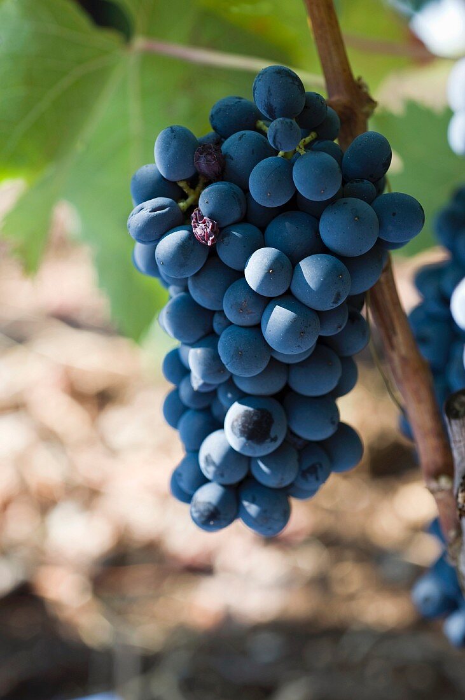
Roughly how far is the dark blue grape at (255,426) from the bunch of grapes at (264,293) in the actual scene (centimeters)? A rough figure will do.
4 cm

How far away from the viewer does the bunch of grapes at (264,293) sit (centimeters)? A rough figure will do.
23 cm

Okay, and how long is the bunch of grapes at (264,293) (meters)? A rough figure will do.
0.12 m

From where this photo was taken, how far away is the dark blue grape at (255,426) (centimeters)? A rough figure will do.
25 cm

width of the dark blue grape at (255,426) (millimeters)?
16 mm

